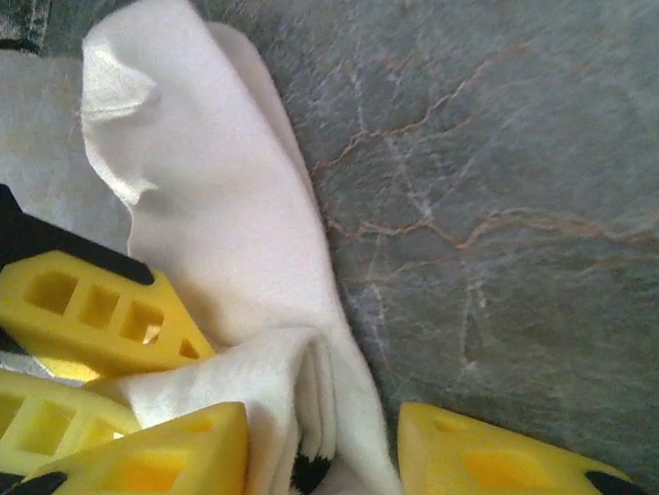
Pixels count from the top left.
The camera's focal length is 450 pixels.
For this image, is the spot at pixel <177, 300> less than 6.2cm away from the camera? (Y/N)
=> N
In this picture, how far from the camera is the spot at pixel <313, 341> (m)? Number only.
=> 0.103
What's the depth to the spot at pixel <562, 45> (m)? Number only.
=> 0.067
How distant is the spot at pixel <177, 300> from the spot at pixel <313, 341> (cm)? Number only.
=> 4.5
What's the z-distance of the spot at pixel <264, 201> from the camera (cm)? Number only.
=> 11.2
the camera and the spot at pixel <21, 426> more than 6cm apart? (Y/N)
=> Y
